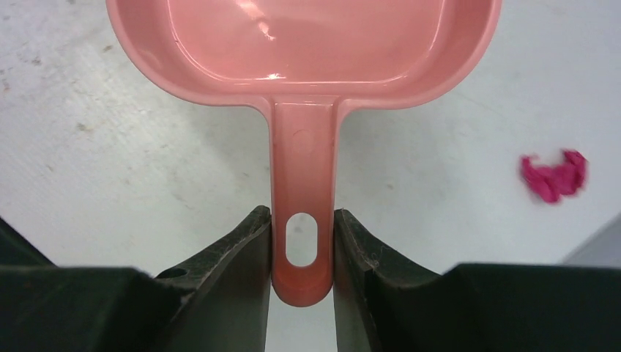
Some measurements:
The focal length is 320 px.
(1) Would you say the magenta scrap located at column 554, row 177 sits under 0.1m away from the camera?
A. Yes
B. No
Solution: B
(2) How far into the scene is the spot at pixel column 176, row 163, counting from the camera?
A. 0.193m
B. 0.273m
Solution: B
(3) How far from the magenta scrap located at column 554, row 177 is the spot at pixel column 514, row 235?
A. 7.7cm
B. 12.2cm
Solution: A
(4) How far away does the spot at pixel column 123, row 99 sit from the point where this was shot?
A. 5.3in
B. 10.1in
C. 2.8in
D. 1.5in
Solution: B
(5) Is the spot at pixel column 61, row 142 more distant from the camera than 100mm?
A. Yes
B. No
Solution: A
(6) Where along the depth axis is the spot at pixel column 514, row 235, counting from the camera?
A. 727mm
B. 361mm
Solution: B
